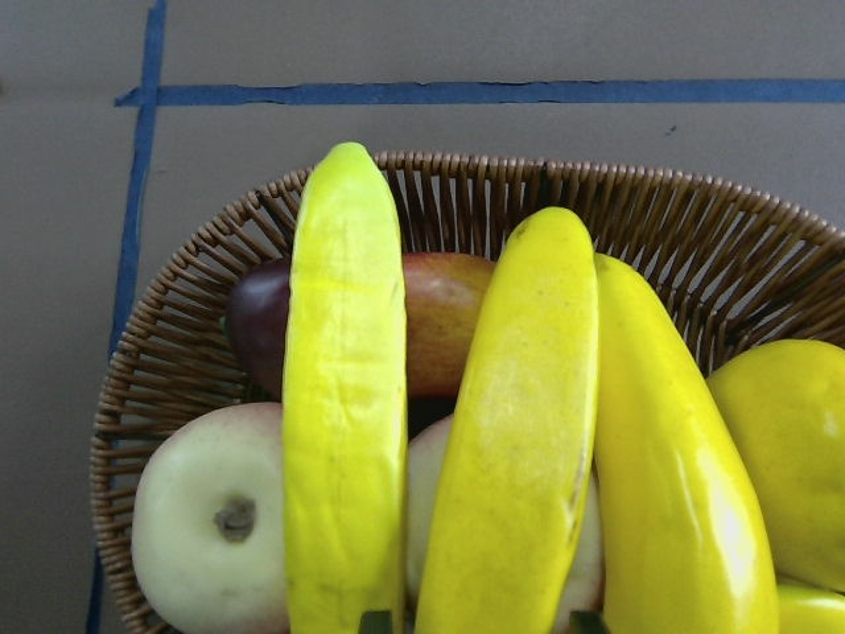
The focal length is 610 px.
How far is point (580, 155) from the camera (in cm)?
26.6
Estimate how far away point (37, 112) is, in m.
0.30
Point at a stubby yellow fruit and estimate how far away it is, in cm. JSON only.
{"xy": [794, 448], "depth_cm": 17.4}
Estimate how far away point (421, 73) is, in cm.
27.9
